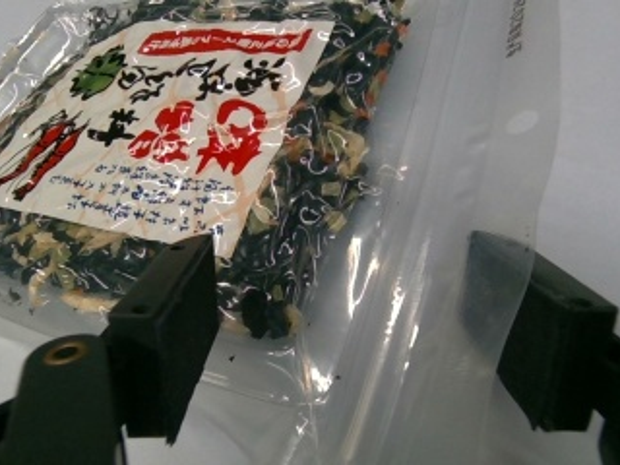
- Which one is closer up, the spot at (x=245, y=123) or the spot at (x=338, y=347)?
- The spot at (x=338, y=347)
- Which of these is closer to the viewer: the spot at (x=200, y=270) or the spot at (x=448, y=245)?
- The spot at (x=200, y=270)
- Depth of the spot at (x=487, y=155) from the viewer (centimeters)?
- Approximately 13.4 cm
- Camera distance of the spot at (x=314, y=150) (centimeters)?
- Approximately 12.7 cm
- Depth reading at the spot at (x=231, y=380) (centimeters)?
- Approximately 11.2 cm
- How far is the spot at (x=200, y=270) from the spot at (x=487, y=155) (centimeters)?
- Approximately 9.9 cm
